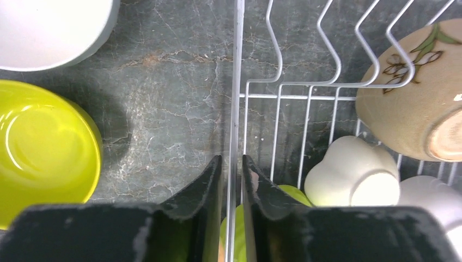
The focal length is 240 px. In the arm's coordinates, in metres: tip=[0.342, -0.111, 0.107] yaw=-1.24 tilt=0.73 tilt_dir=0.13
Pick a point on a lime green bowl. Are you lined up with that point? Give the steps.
Lime green bowl: at (50, 136)
Going straight down, the gripper lands at: (216, 134)
Error right in the picture ≈ -0.148 m
Error up in the picture ≈ 0.005 m
Picture right, in the arm's axes = (cos(yaw), sin(yaw)) = (cos(-1.24), sin(-1.24)) = (0.325, -0.946)
Picture up, in the arm's axes = (-sin(yaw), cos(yaw)) = (0.946, 0.325)
Move = error right * picture right + error up * picture up = -0.148 * (0.325, -0.946) + 0.005 * (0.946, 0.325) = (-0.043, 0.142) m
New position = tip + move = (0.342, -0.111) + (-0.043, 0.142) = (0.299, 0.031) m
Distance to move = sqrt((-0.043)^2 + 0.142^2) = 0.148 m
Lined up (within 0.02 m)? 0.148 >= 0.02, so no
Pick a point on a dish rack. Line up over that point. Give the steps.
Dish rack: at (445, 171)
Going straight down, the gripper lands at: (216, 134)
Error right in the picture ≈ 0.302 m
Error up in the picture ≈ -0.063 m
Picture right, in the arm's axes = (cos(yaw), sin(yaw)) = (cos(-1.24), sin(-1.24)) = (0.325, -0.946)
Picture up, in the arm's axes = (-sin(yaw), cos(yaw)) = (0.946, 0.325)
Move = error right * picture right + error up * picture up = 0.302 * (0.325, -0.946) + (-0.063) * (0.946, 0.325) = (0.039, -0.306) m
New position = tip + move = (0.342, -0.111) + (0.039, -0.306) = (0.381, -0.417) m
Distance to move = sqrt(0.039^2 + (-0.306)^2) = 0.308 m
Lined up to begin with (within 0.02 m)? 0.308 >= 0.02, so no
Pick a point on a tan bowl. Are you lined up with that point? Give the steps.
Tan bowl: at (409, 114)
Going straight down, the gripper lands at: (216, 134)
Error right in the picture ≈ 0.132 m
Error up in the picture ≈ 0.027 m
Picture right, in the arm's axes = (cos(yaw), sin(yaw)) = (cos(-1.24), sin(-1.24)) = (0.325, -0.946)
Picture up, in the arm's axes = (-sin(yaw), cos(yaw)) = (0.946, 0.325)
Move = error right * picture right + error up * picture up = 0.132 * (0.325, -0.946) + 0.027 * (0.946, 0.325) = (0.068, -0.116) m
New position = tip + move = (0.342, -0.111) + (0.068, -0.116) = (0.410, -0.227) m
Distance to move = sqrt(0.068^2 + (-0.116)^2) = 0.134 m
Lined up (within 0.02 m)? 0.134 >= 0.02, so no
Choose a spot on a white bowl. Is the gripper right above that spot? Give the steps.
White bowl: at (55, 31)
Going straight down, the gripper lands at: (216, 134)
Error right in the picture ≈ -0.132 m
Error up in the picture ≈ 0.093 m
Picture right, in the arm's axes = (cos(yaw), sin(yaw)) = (cos(-1.24), sin(-1.24)) = (0.325, -0.946)
Picture up, in the arm's axes = (-sin(yaw), cos(yaw)) = (0.946, 0.325)
Move = error right * picture right + error up * picture up = -0.132 * (0.325, -0.946) + 0.093 * (0.946, 0.325) = (0.045, 0.155) m
New position = tip + move = (0.342, -0.111) + (0.045, 0.155) = (0.387, 0.044) m
Distance to move = sqrt(0.045^2 + 0.155^2) = 0.161 m
Lined up (within 0.02 m)? 0.161 >= 0.02, so no
